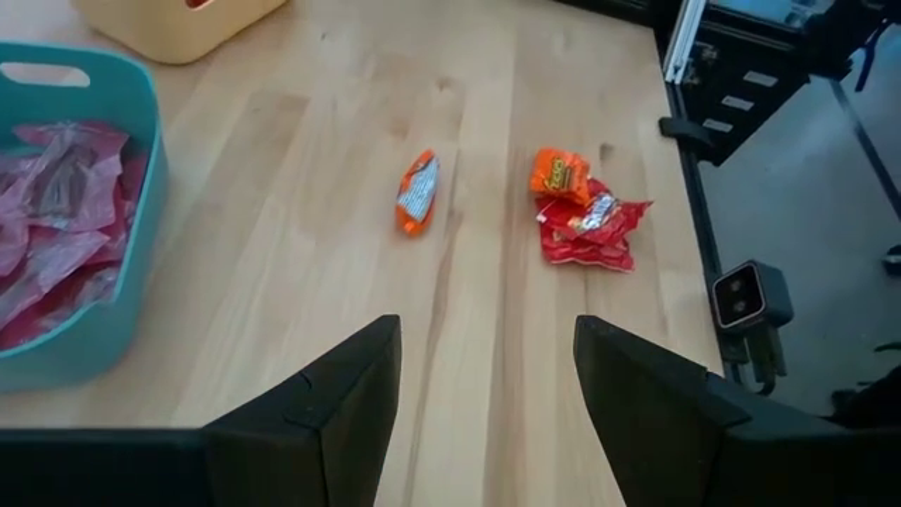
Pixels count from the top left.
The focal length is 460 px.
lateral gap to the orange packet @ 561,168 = right 8.5 cm
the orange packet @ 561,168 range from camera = 41.2 cm
